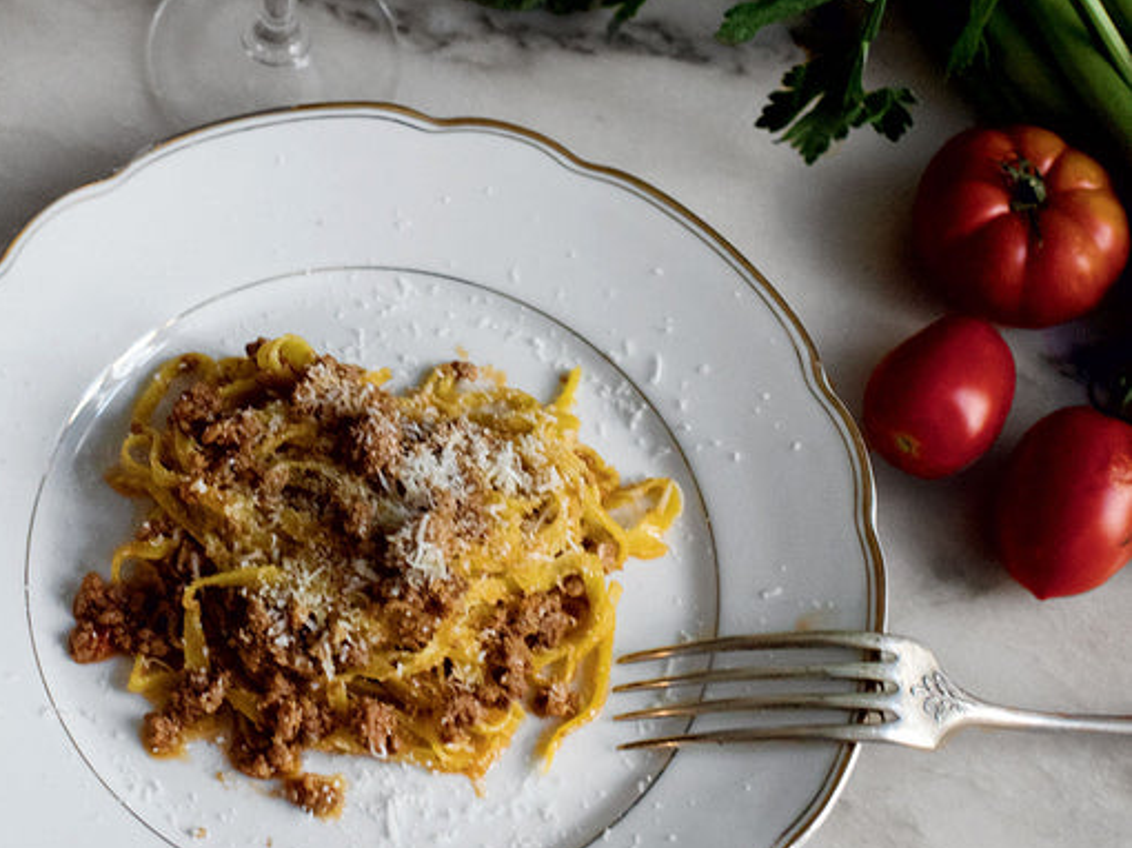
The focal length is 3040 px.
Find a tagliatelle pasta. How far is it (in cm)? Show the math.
Pixel: (362, 564)
Edges: (89, 573), (662, 551)
Apparent span = √((662 − 89)² + (573 − 551)²) = 573 px
Real span ≈ 14.2 cm
Depth = focal length × real span ÷ apparent span = 3040 × 14.2 ÷ 573 = 75.3 cm
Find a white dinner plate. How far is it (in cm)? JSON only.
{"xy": [405, 838], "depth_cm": 73.2}
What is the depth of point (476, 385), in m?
0.785
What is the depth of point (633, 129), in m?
0.854
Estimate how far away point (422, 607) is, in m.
0.738
